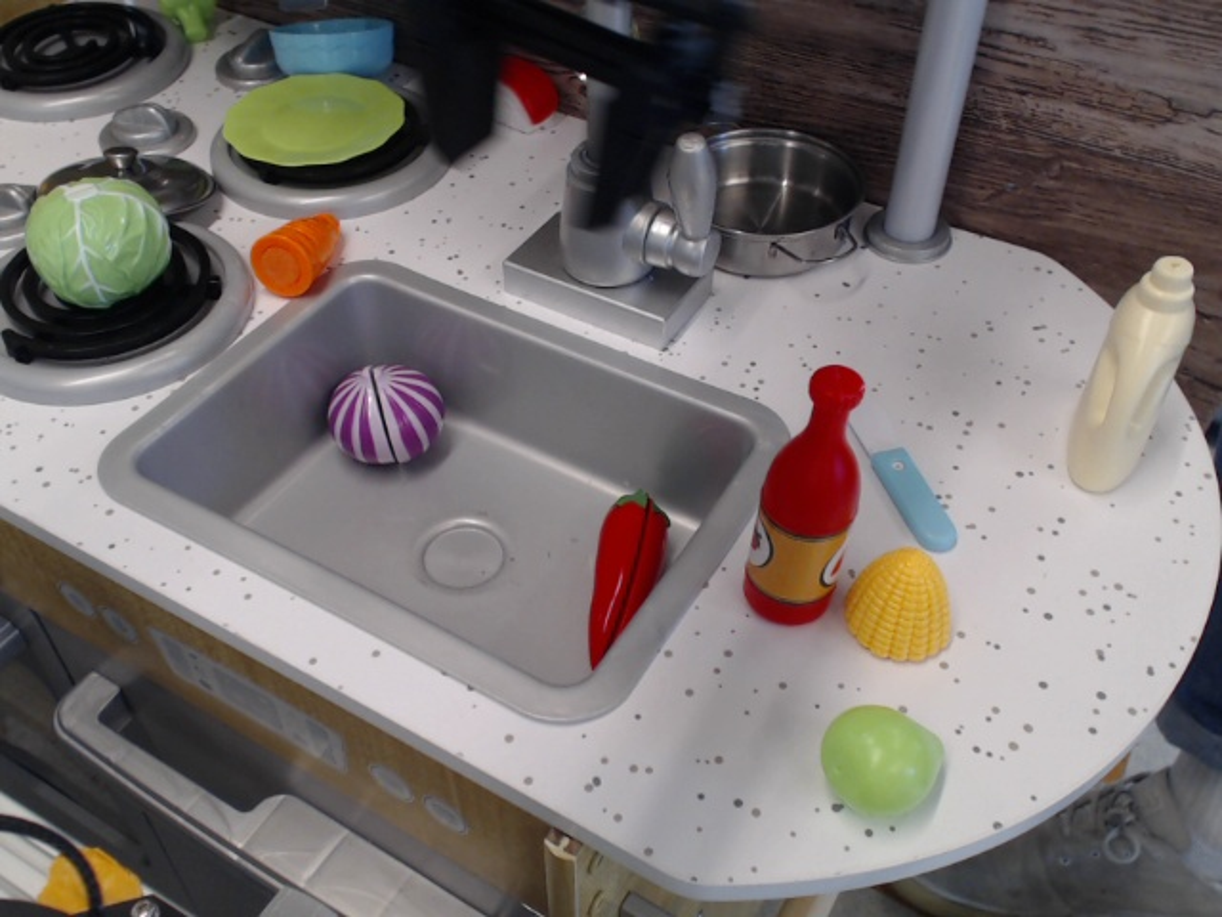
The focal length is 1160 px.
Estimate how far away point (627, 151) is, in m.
0.299
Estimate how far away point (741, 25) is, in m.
0.275
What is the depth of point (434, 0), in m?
0.301
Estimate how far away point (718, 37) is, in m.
0.282
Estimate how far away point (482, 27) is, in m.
0.310
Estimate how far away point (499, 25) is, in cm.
30.7
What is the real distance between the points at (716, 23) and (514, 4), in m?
0.059
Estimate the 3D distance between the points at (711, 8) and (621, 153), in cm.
4.2
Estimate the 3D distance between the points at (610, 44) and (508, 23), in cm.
2.9
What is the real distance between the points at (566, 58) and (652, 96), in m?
0.032
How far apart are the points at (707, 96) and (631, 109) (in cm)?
1.9
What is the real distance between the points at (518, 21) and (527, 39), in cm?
0.5
